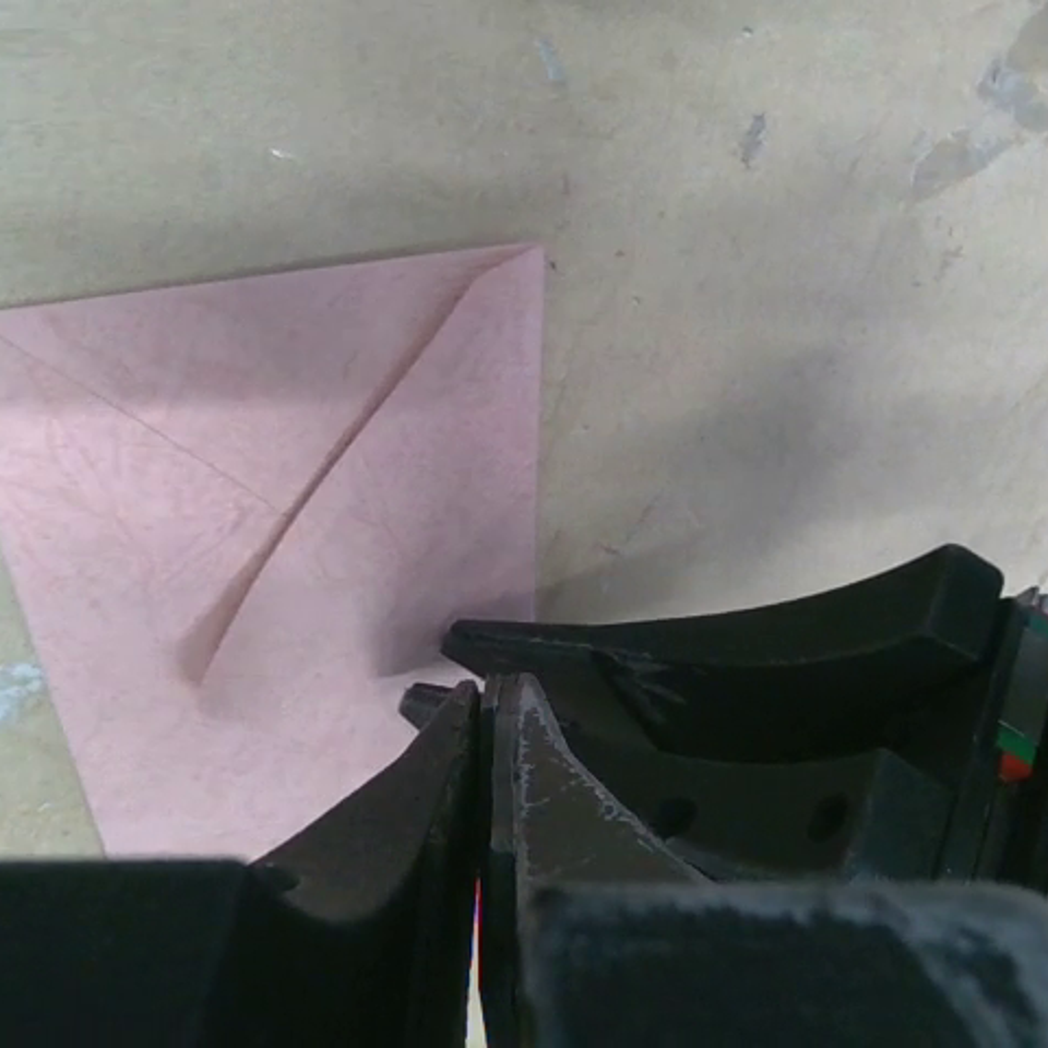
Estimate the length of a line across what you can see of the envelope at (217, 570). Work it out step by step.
Real size ≈ 10.9 cm
Endpoints: (18, 597), (533, 529)
Apparent size = √((533 - 18)² + (597 - 529)²) = 519 px
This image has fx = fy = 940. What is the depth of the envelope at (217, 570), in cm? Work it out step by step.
Depth = focal length · real size / apparent size = 940 · 10.9 / 519 = 19.7 cm
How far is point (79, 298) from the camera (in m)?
0.157
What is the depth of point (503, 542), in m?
0.224
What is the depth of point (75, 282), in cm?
15.6
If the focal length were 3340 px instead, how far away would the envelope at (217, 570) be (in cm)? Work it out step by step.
Depth = focal length · real size / apparent size = 3340 · 10.9 / 519 = 70.1 cm
